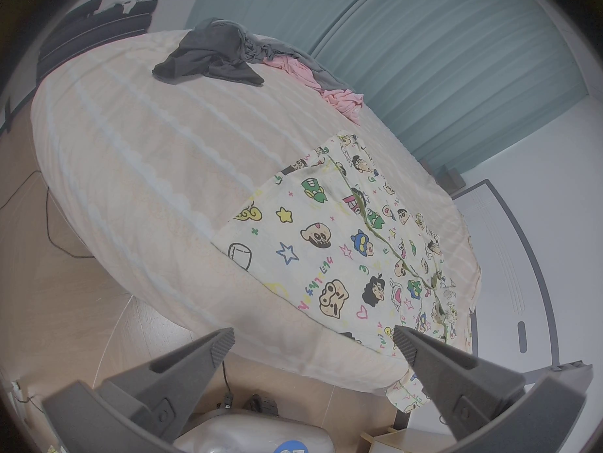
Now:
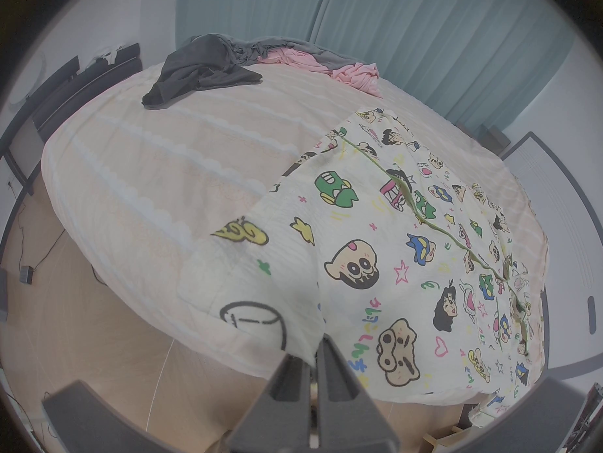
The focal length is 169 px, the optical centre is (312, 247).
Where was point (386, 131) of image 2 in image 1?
[355, 157]
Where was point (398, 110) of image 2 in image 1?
[369, 140]
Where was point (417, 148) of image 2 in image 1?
[376, 175]
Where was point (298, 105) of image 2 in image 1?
[288, 118]
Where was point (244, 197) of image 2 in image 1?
[236, 187]
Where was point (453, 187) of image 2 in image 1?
[398, 211]
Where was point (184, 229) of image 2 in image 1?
[184, 200]
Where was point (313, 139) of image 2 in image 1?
[295, 153]
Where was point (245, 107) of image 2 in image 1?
[245, 108]
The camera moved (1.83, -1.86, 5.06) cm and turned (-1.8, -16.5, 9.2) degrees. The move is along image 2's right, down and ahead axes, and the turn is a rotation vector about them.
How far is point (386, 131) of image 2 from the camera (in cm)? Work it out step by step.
Same point in image 1: (355, 157)
Lens distortion: too large to triangulate
Depth ≈ 28.2 cm
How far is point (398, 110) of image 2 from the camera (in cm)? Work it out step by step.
Same point in image 1: (369, 140)
Lens distortion: too large to triangulate
Depth ≈ 43.0 cm
